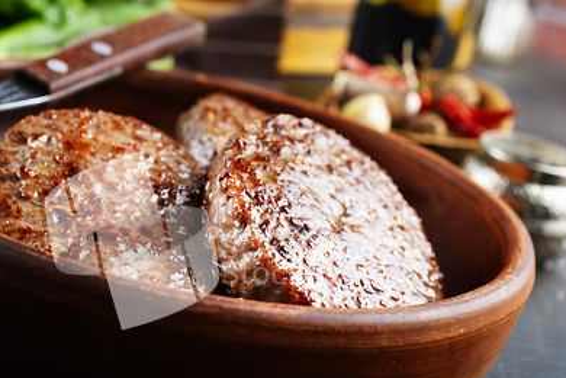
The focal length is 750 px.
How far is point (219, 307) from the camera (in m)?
0.192
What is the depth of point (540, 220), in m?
0.346
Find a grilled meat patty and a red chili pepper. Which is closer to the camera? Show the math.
Grilled meat patty: at (315, 223), depth ≈ 23.5 cm
Red chili pepper: at (460, 117), depth ≈ 45.5 cm
Depths: 23.5 < 45.5
Closer: grilled meat patty
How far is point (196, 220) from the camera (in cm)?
24.0
